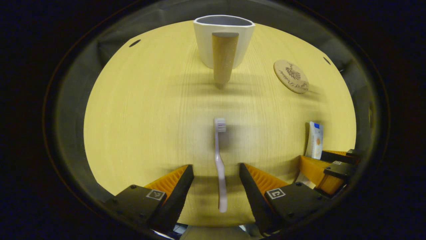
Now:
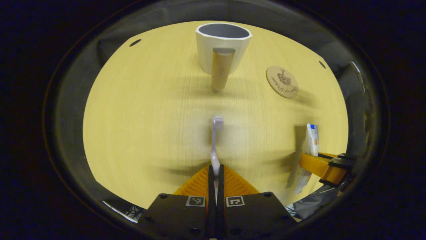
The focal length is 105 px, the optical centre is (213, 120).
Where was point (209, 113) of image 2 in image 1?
[212, 112]
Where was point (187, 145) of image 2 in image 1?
[188, 148]
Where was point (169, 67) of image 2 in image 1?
[168, 64]
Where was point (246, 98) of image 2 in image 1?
[254, 94]
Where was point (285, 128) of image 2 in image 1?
[297, 126]
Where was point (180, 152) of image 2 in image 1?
[180, 156]
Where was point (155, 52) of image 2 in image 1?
[155, 50]
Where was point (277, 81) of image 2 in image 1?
[286, 75]
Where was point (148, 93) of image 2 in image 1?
[147, 92]
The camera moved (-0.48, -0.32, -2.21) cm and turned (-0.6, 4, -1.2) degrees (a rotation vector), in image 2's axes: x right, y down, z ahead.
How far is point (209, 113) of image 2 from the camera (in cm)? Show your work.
Same point in image 1: (212, 112)
Lens distortion: small
Without the rotation = (212, 112) rotated by (0.6, -4, 1.2) degrees = (205, 111)
Disparity in x = 205 - 209 = -4 px, too small to triangulate
Depth ≈ 17.7 cm
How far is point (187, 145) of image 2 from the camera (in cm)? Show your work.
Same point in image 1: (188, 148)
Lens distortion: too large to triangulate
Depth ≈ 16.5 cm
